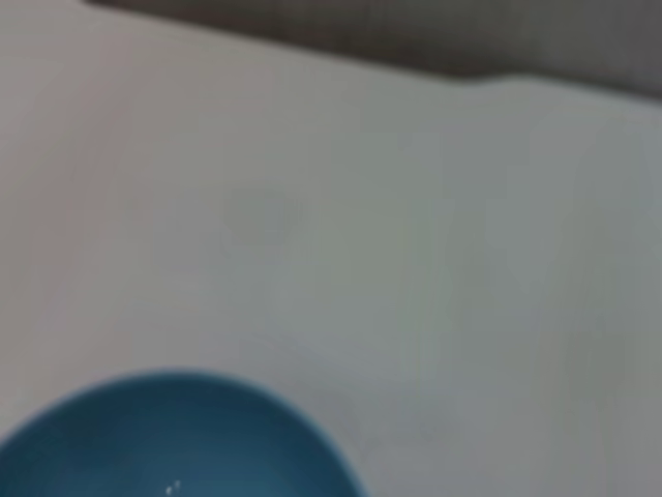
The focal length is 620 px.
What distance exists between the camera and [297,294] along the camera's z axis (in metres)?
0.332

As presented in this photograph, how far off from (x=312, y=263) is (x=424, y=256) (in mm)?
63

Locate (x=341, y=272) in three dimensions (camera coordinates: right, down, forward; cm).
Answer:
(0.2, 1.3, 34.2)

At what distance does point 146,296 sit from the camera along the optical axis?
329 millimetres

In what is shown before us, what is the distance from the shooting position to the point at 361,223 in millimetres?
365

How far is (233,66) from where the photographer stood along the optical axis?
45.7cm

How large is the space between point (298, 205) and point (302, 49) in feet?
0.626

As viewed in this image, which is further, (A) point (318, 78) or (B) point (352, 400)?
(A) point (318, 78)

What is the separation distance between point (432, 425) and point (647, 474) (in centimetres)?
9.5

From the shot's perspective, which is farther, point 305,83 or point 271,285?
point 305,83

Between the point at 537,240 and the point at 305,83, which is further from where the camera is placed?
the point at 305,83

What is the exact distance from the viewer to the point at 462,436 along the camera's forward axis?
11.26 inches

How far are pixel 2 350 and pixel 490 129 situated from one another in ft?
1.037

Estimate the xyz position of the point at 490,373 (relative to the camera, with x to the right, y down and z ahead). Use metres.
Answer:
(0.074, 0.060, 0.305)

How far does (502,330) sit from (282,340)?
0.112 m

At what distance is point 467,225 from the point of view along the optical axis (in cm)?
36.6

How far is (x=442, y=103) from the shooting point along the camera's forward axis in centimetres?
43.7

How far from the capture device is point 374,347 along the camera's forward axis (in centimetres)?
31.3

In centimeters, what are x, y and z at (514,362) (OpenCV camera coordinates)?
(8.7, 5.5, 30.9)

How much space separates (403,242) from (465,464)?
12.7 cm

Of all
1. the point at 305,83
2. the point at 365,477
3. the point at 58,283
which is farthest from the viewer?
the point at 305,83

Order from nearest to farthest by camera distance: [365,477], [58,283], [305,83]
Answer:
[365,477]
[58,283]
[305,83]

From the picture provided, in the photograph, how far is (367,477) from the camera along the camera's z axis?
27.4 centimetres
